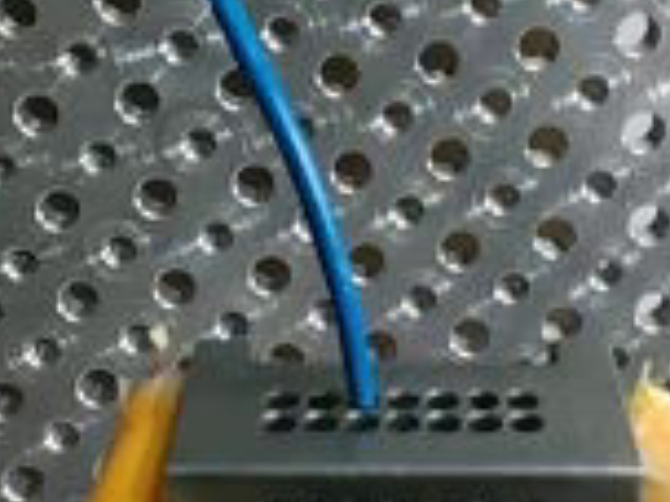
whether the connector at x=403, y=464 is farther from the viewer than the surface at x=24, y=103 no
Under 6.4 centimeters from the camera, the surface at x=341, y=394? no
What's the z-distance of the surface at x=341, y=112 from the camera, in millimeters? Depth: 265 millimeters.
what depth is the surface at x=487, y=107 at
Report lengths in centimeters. Its depth is about 26.8 centimeters.
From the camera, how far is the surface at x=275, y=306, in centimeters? About 27.9 centimeters.
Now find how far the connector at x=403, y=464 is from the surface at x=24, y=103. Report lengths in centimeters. ~17.6 centimeters
